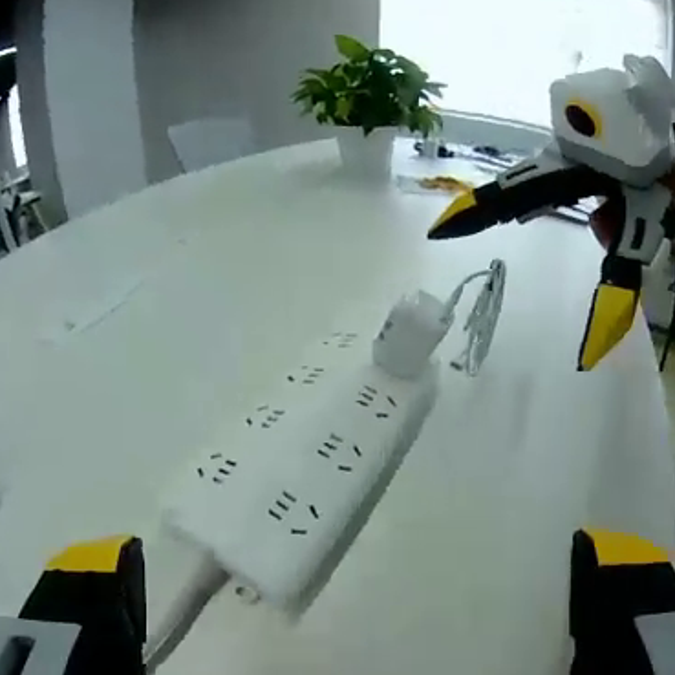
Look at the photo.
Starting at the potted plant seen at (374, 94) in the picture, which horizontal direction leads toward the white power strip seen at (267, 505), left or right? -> left
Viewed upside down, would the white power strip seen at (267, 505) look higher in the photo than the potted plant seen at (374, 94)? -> yes
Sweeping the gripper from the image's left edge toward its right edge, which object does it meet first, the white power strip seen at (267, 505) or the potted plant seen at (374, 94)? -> the white power strip
